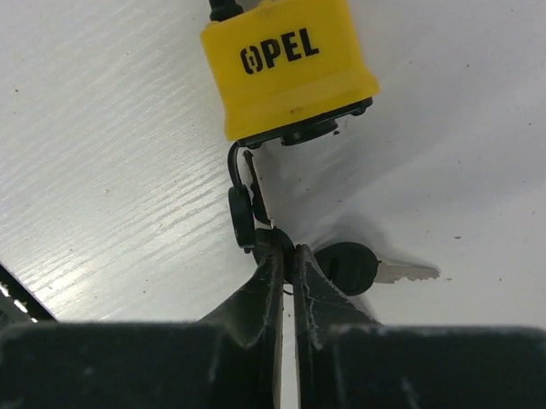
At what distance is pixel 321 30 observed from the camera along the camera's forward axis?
0.355 feet

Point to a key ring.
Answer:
(239,215)

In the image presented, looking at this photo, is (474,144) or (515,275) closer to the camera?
(474,144)

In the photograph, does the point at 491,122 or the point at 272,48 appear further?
the point at 491,122

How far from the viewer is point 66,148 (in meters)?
0.15

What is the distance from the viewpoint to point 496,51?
0.439ft

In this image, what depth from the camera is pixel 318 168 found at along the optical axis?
0.15 m

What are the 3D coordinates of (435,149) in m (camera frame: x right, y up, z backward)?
(0.062, 0.021, -0.147)

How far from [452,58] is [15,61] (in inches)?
5.95

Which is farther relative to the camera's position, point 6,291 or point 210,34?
point 6,291

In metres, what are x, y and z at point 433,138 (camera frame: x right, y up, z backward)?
(0.061, 0.025, -0.146)

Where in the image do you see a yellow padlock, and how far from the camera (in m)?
(287, 61), 0.111 m

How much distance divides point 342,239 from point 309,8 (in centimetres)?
9.0

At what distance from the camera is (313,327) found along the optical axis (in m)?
0.07

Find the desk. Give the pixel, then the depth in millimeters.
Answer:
(500,125), 144 millimeters

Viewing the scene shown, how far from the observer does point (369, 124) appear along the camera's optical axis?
14.4 centimetres

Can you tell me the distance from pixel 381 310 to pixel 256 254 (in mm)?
66

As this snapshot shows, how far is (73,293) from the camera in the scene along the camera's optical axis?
0.17 meters

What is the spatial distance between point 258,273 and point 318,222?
54mm

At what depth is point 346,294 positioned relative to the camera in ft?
0.54
